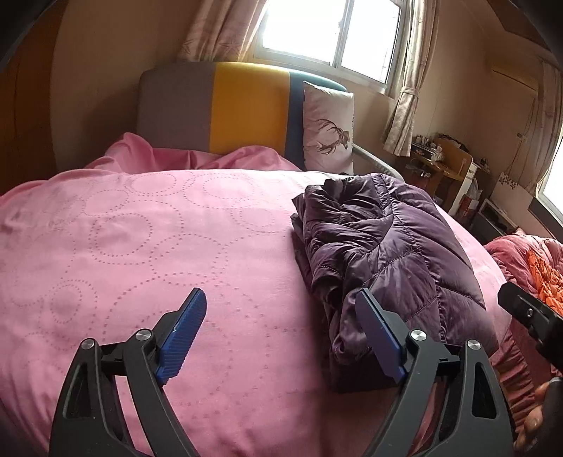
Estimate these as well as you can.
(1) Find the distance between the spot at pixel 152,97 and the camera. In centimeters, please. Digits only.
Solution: 73.4
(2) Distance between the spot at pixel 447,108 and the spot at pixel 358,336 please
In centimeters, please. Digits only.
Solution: 268.5
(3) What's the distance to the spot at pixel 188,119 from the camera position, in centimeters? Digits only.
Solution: 84.4
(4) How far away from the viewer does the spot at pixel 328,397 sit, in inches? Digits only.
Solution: 5.7
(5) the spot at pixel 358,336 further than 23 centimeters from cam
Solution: No.
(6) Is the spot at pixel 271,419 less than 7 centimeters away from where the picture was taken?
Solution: No.
